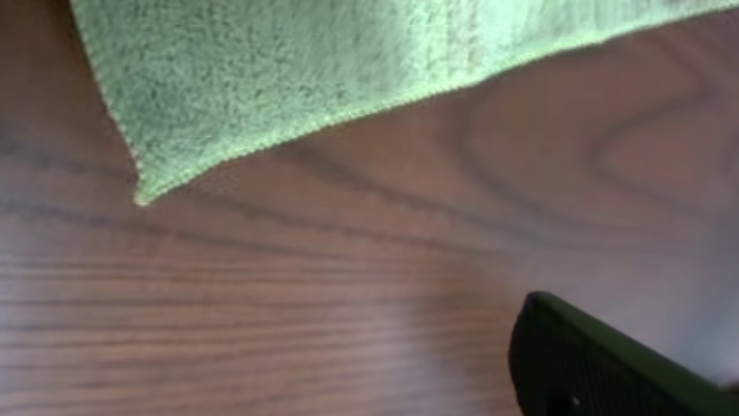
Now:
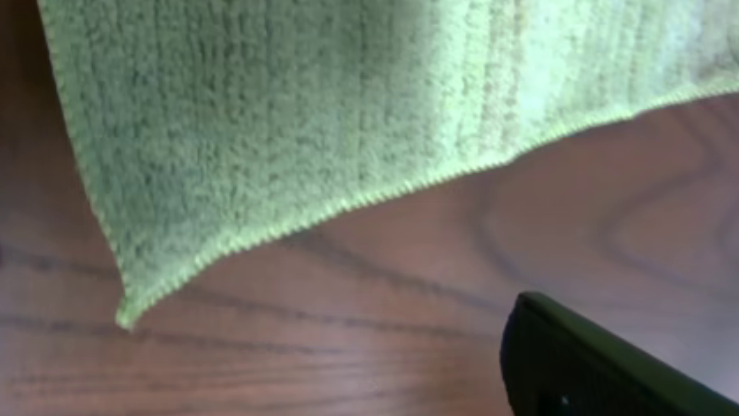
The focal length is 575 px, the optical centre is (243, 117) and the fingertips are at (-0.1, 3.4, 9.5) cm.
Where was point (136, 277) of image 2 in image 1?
[148, 166]
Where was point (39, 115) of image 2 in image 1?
[65, 45]
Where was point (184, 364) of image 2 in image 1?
[202, 259]
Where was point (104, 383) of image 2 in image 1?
[133, 272]
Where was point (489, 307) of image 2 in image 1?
[481, 223]
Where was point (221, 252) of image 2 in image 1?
[221, 158]
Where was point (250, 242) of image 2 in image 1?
[245, 150]
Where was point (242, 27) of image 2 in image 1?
out of view
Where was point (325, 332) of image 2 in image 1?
[326, 238]
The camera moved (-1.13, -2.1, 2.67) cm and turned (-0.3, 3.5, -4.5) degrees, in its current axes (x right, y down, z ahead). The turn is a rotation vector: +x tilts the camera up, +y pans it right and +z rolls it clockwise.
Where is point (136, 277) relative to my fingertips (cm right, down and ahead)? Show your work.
Same point in image 1: (148, 166)
Lens distortion: small
Corrected for the turn = (148, 166) rotated by (0.3, -3.5, 4.5) degrees = (108, 154)
Disparity in y = 154 - 277 = -123 px
Pixels from centre = 154 - 117 = 37 px
Depth = (focal length · move down - pixels from centre · move ahead) / disparity = (575 · (-2.1) - 37 · 2.67) / (-123) = (-1207.5 - 98.79) / (-123) = -1306.29 / (-123) = 10.6 cm
Right of the camera = (x - centre x) · depth / focal length = (136 - 243) · 10.6 / 575 = -2.0 cm
Down from the camera = (y - centre y) · depth / focal length = (277 - 117) · 10.6 / 575 = 2.9 cm
From the fingertips = (right, down, depth) - fingertips = (-2.0, 2.9, 10.6) - (-0.1, 3.4, 9.5) = (-1.9, -0.5, 1.1) cm
Is that point where the fingertips would close? maybe
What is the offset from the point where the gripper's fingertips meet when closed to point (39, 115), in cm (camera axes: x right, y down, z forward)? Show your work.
Same point in image 1: (65, 45)
Lens distortion: small
Corrected for the turn = (65, 45) rotated by (0.3, -3.5, 4.5) degrees = (32, 25)
Disparity in y = 25 - 115 = -90 px
Pixels from centre = 25 - 117 = -92 px
Depth = (focal length · move down - pixels from centre · move ahead) / disparity = (575 · (-2.1) - (-92) · 2.67) / (-90) = (-1207.5 - (-245.64)) / (-90) = -961.86 / (-90) = 10.7 cm
Right of the camera = (x - centre x) · depth / focal length = (39 - 243) · 10.7 / 575 = -3.8 cm
Down from the camera = (y - centre y) · depth / focal length = (115 - 117) · 10.7 / 575 = 0.0 cm
From the fingertips = (right, down, depth) - fingertips = (-3.8, 0.0, 10.7) - (-0.1, 3.4, 9.5) = (-3.7, -3.4, 1.2) cm
Is that point where the fingertips would close? no
